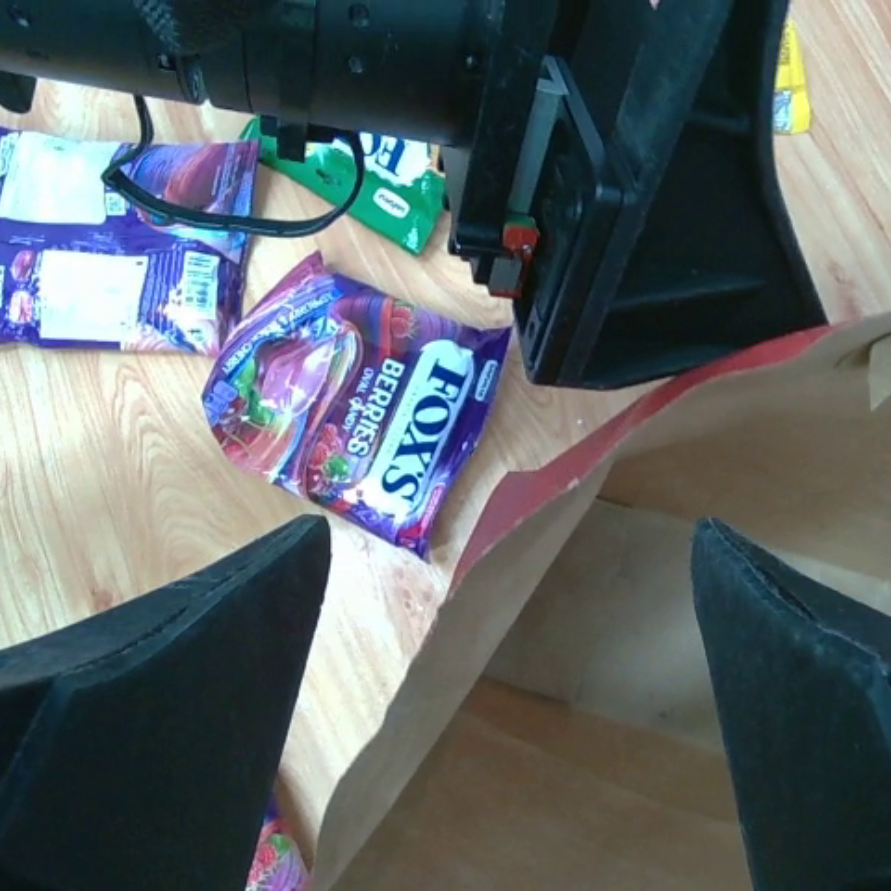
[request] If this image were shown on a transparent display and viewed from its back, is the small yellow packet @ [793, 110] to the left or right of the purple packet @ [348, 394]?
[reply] Left.
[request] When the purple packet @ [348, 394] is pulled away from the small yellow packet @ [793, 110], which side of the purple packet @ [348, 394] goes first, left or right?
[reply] Left.
